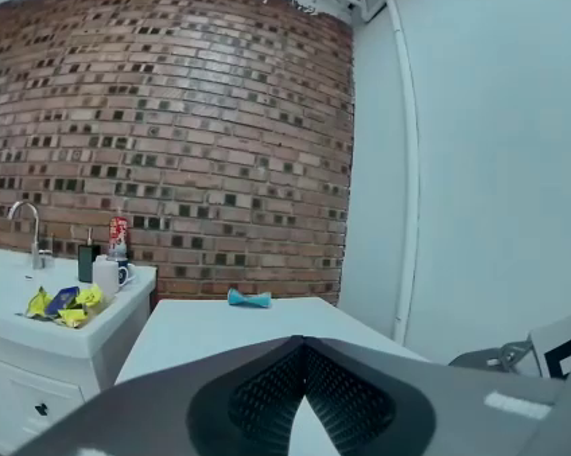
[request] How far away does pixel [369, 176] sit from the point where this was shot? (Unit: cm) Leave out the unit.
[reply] 86.2
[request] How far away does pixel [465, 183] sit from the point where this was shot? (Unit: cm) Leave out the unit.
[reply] 46.1
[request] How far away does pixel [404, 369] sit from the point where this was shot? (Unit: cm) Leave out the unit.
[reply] 5.9
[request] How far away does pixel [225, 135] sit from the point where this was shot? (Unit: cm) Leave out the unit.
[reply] 80.0
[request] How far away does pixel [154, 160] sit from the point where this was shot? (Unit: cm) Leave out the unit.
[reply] 71.5
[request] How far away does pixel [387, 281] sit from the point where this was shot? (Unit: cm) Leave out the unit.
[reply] 70.3
